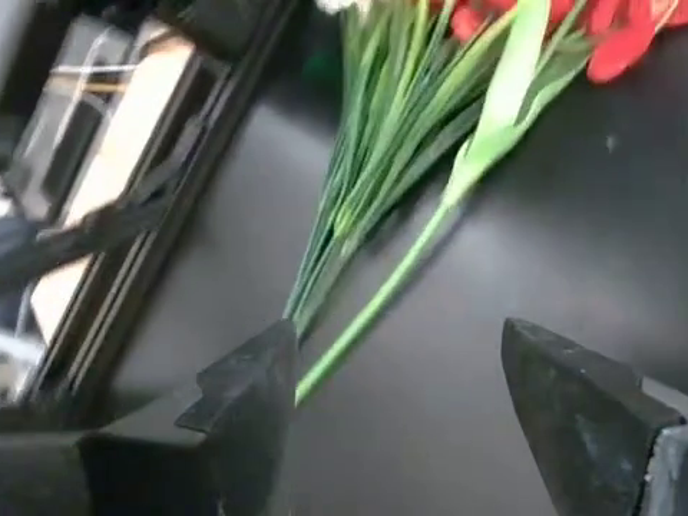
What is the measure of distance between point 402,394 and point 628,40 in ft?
0.61

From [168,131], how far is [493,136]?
0.28 m

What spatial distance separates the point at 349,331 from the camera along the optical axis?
0.847 feet

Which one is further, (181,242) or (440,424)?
(181,242)

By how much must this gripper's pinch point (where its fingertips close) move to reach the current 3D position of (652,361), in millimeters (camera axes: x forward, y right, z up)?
(61, 101, -21)

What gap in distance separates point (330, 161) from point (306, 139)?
3.0 cm

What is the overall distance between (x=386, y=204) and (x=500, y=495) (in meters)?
0.15

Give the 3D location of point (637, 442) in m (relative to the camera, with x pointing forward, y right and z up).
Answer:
(0.060, 0.039, -0.025)

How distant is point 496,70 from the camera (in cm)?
19.8

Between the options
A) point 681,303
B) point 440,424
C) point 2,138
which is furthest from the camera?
point 2,138

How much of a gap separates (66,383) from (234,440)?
0.43 metres

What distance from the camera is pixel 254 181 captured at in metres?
0.33

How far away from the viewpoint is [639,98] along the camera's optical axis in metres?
0.19

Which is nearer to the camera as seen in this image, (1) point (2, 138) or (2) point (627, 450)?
(2) point (627, 450)

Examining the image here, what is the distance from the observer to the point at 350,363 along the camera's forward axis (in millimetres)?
256

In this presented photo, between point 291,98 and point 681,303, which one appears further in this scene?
point 291,98

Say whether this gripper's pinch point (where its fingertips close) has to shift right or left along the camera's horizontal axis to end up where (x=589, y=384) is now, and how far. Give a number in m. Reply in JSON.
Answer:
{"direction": "right", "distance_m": 0.023}

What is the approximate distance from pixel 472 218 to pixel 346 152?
0.09 metres

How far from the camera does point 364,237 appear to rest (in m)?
0.26

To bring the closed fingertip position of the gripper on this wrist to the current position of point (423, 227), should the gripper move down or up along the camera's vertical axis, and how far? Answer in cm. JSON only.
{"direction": "up", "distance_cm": 3.5}

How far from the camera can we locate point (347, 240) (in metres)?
0.27

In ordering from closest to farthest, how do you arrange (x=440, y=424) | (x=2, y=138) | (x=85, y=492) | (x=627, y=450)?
1. (x=85, y=492)
2. (x=627, y=450)
3. (x=440, y=424)
4. (x=2, y=138)

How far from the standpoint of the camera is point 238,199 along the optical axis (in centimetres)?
33.8

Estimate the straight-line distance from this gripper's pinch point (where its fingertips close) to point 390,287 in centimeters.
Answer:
13.6

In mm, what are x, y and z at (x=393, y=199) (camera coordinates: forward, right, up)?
(246, 26, 31)

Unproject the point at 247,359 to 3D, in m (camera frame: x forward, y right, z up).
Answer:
(0.080, -0.016, -0.017)

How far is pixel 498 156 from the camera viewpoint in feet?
0.69
